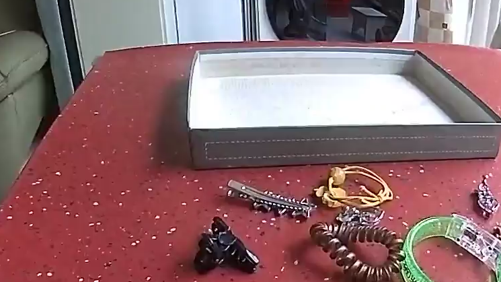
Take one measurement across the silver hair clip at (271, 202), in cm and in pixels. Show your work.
Real size ~ 6.2 cm
Opposite edges: (226, 190), (310, 212)
Size in pixels = sqrt((310 - 226)**2 + (212 - 190)**2) = 87 px
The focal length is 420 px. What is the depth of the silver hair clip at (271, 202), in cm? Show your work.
Distance = focal length * real size / size in pixels = 420 * 6.2 / 87 = 29.9 cm
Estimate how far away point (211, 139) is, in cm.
32.5
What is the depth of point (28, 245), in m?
0.28
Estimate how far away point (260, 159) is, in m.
0.33
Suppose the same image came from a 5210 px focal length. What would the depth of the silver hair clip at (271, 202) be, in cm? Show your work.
Distance = focal length * real size / size in pixels = 5210 * 6.2 / 87 = 371.3 cm
